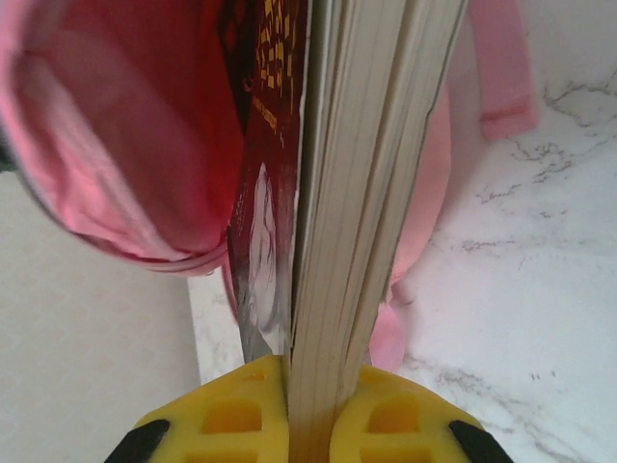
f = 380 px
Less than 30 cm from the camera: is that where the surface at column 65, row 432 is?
No.
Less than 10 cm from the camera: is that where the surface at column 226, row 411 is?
Yes.
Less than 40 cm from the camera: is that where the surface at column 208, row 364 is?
No.
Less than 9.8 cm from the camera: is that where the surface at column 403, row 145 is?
Yes.
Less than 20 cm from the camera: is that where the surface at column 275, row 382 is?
Yes.
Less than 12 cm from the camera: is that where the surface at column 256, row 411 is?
Yes.
